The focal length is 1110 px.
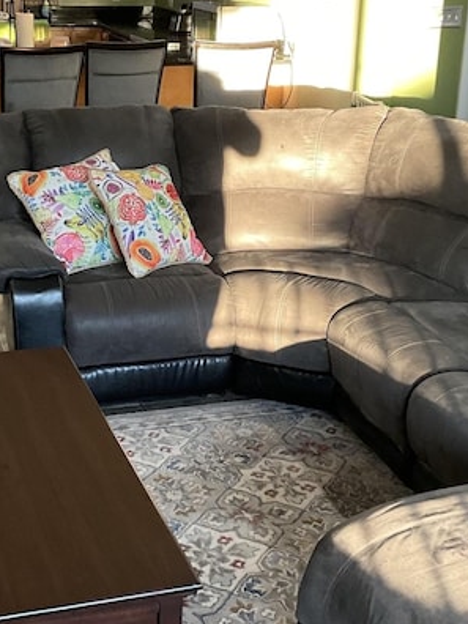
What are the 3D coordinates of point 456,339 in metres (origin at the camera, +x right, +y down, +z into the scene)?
(0.68, 0.08, 3.44)

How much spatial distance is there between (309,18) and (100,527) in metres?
5.09

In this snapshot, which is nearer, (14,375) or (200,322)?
(14,375)

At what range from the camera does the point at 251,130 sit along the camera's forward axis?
443cm

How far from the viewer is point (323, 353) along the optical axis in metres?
3.83

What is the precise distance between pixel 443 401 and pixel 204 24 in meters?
5.04

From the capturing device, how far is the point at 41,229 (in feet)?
13.1

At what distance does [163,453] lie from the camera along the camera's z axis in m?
3.64

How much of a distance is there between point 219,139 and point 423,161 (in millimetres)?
799

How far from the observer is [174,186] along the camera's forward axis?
434 cm

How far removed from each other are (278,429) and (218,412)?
0.25 m

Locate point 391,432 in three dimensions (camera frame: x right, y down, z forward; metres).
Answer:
(0.47, 0.36, 3.35)

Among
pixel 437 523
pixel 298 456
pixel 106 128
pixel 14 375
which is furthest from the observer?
pixel 106 128

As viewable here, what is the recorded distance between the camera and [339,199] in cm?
441

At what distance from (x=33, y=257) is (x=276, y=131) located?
123 cm

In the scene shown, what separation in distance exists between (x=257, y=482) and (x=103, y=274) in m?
1.00

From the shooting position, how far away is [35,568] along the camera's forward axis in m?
2.06

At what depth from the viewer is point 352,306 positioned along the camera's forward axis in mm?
3827

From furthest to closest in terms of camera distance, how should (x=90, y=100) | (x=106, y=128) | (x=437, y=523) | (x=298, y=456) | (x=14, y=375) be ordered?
(x=90, y=100) > (x=106, y=128) > (x=298, y=456) > (x=14, y=375) > (x=437, y=523)

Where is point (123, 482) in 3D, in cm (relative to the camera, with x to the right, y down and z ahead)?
(-24, 37, 239)

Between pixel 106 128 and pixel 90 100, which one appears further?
pixel 90 100

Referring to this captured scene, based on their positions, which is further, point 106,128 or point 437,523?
point 106,128

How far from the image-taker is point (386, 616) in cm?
220
